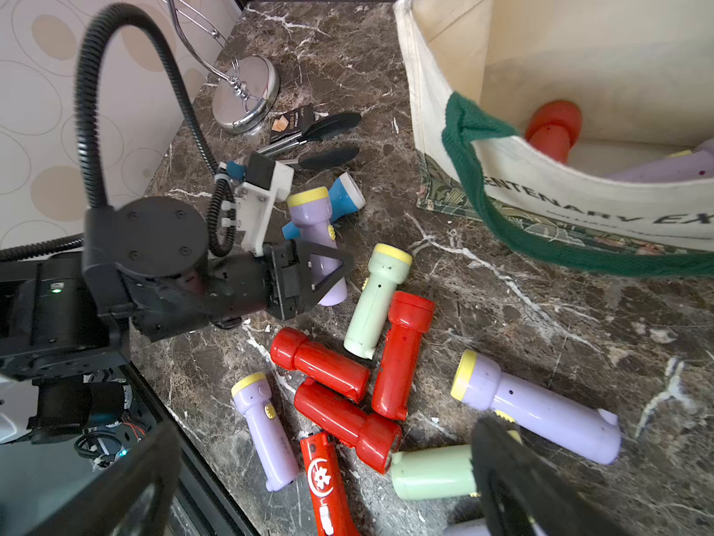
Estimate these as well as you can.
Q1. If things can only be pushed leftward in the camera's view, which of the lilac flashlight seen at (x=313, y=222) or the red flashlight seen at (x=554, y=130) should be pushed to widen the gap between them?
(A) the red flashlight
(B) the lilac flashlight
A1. B

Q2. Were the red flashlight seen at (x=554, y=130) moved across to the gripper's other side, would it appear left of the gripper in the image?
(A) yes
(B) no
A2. A

